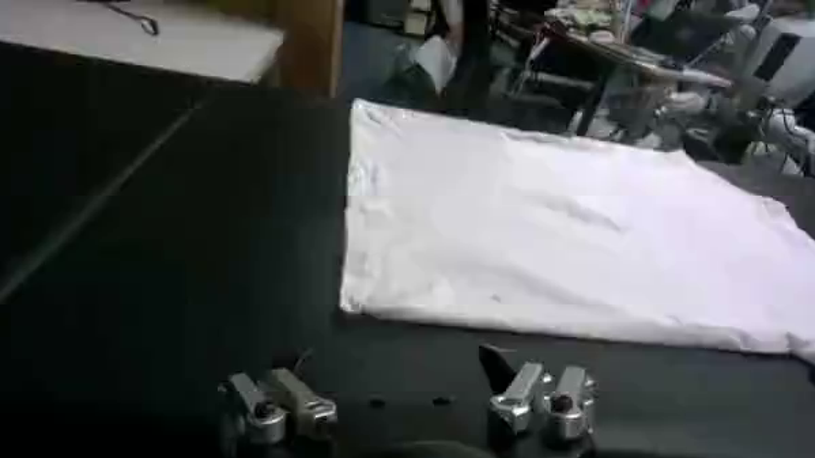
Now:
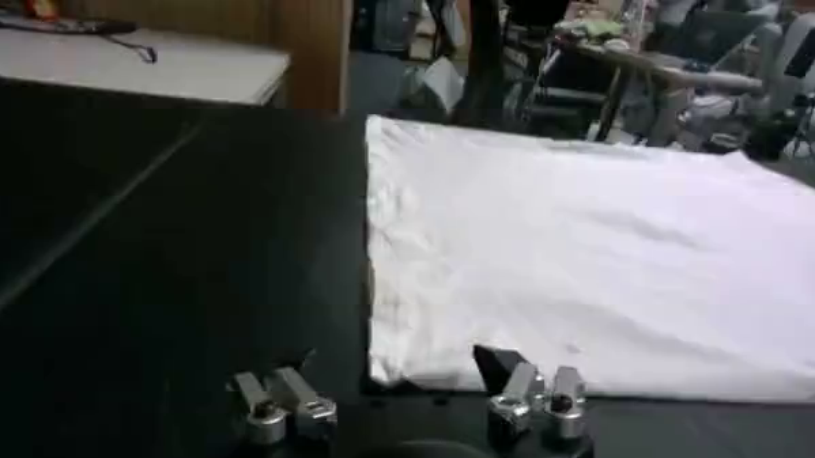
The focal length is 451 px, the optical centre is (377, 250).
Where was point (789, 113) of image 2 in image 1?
[751, 115]
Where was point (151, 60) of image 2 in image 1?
[154, 32]
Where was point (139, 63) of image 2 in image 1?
[142, 35]
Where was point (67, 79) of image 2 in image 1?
[76, 48]
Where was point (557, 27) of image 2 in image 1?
[547, 14]
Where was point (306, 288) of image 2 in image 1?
[295, 245]
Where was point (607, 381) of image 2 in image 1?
[517, 321]
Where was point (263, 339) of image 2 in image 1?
[261, 280]
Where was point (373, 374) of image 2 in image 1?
[341, 305]
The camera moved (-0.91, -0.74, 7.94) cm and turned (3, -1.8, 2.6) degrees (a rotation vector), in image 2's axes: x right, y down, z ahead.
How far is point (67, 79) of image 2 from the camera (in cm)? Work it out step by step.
Match in image 1: (76, 48)
Lens distortion: small
Corrected for the turn = (76, 48) rotated by (-3, 1.8, -2.6) degrees = (94, 92)
Parallax in x = 94 − 67 = 27 px
Pixels from centre = 94 − 377 = -283 px
Depth = (focal length × move right − pixels from centre × move ahead) / parallax = (451 × (-0.91) − (-283) × 7.94) / 27 = (-410.41 − (-2247.02)) / 27 = 1836.61 / 27 = 68.0 cm
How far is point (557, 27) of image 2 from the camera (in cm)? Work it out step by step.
Match in image 1: (547, 14)
Lens distortion: small
Corrected for the turn = (547, 14) rotated by (-3, 1.8, -2.6) degrees = (548, 33)
Parallax in x = 548 − 557 = -9 px, too small to triangulate
Estimated depth ≈ 216.2 cm
